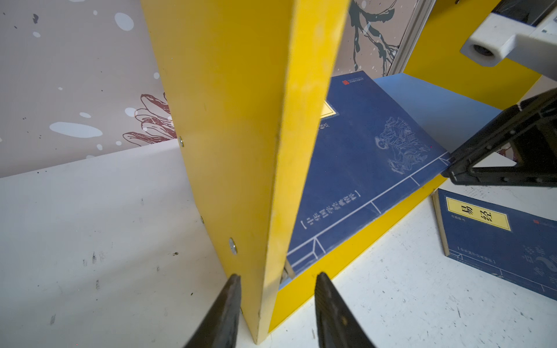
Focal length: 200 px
Which side of the fingers is the loose navy book at column 497, row 241 on, and how far over? Answer: right: 35 centimeters
Guess how far the loose navy book at column 497, row 241 is from the lens. Answer: 31 centimeters
